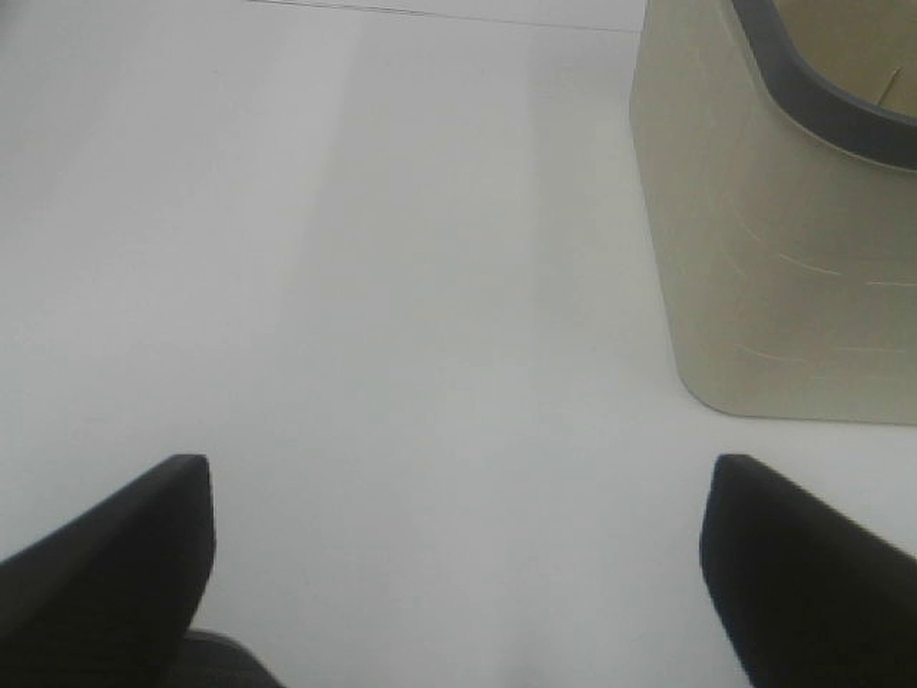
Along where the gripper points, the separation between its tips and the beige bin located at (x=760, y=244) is 20 cm.
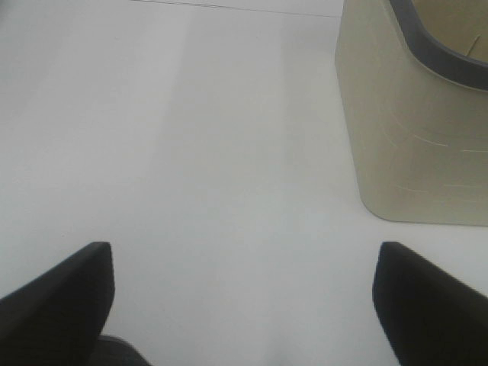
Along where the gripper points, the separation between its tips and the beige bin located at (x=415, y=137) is 19 cm.
